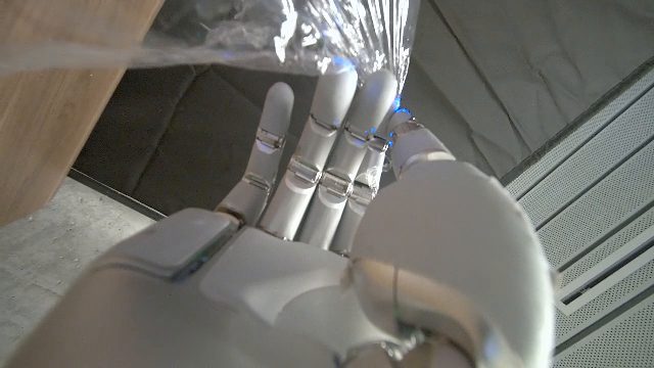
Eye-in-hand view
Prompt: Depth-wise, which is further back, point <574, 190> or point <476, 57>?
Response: Point <574, 190>.

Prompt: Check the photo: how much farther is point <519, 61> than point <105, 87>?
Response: About 3.7 inches.

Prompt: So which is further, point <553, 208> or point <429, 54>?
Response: Point <553, 208>.

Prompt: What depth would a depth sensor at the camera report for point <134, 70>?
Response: About 18.1 inches.

